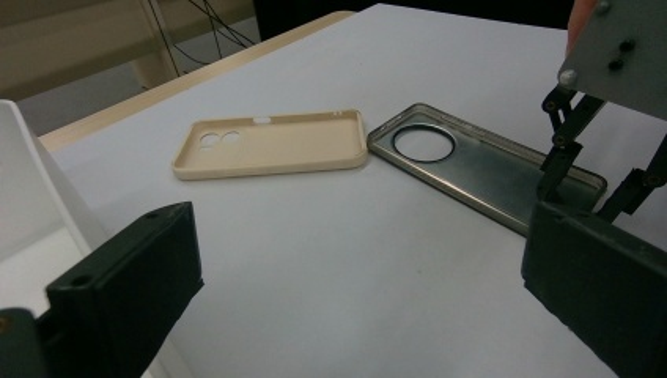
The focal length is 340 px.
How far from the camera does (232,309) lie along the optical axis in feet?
0.65

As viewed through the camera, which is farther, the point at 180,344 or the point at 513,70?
the point at 513,70

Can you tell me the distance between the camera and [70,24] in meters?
1.29

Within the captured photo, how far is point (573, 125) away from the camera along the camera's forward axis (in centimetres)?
20.1

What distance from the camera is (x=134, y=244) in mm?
69

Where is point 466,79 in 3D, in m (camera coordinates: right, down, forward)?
(0.150, -0.124, 0.384)

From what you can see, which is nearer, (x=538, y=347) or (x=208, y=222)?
(x=538, y=347)

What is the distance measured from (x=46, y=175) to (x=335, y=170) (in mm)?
187

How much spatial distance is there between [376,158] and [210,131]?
17.1 cm

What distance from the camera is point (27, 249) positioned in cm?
24.4

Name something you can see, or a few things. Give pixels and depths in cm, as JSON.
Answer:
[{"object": "beige phone case", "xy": [271, 144], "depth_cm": 31.8}]

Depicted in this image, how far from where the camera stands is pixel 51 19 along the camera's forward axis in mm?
1245

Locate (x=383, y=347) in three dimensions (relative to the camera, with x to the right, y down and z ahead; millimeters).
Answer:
(26, 81, 176)

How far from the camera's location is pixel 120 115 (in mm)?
430

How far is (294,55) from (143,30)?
4.420 feet

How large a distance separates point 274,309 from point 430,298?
0.09 meters

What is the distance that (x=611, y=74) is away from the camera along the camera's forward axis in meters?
0.17

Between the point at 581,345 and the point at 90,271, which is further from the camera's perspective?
the point at 581,345
